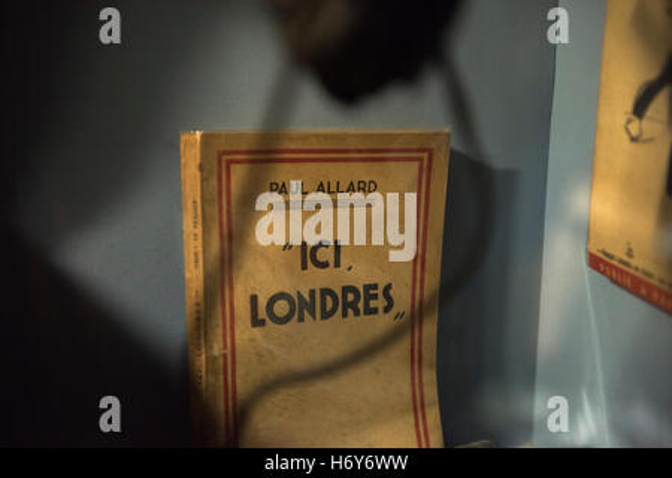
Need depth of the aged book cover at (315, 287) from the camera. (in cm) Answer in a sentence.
The aged book cover at (315, 287) has a depth from the camera of 45.9 cm.
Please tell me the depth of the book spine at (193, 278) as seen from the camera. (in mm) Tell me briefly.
The depth of the book spine at (193, 278) is 448 mm.
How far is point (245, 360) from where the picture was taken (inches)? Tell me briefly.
Point (245, 360) is at a depth of 17.9 in.
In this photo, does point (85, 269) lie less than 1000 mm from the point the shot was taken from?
yes
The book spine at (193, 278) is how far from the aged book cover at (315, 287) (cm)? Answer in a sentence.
The direct distance between the aged book cover at (315, 287) and the book spine at (193, 278) works out to 6.0 cm.
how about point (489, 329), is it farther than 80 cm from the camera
no
